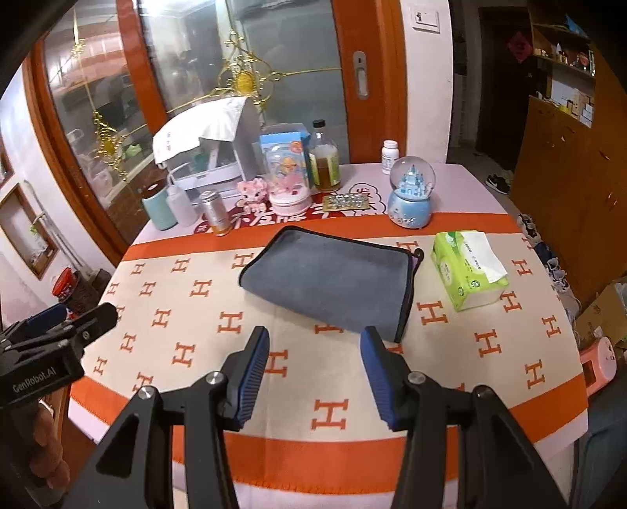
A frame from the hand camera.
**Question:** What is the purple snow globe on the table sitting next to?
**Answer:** The snow globe is blue, not purple; it's near a white bottle.

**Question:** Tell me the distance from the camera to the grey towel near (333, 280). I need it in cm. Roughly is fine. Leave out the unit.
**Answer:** 42

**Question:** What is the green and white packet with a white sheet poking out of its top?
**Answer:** A pack of tissues.

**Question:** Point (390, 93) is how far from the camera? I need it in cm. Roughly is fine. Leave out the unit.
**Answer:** 55

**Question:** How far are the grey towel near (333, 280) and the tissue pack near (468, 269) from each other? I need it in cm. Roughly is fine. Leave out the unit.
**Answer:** 23

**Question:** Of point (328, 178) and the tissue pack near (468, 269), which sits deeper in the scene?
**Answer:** point (328, 178)

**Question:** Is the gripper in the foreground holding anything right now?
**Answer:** No, its jaws are open and empty.

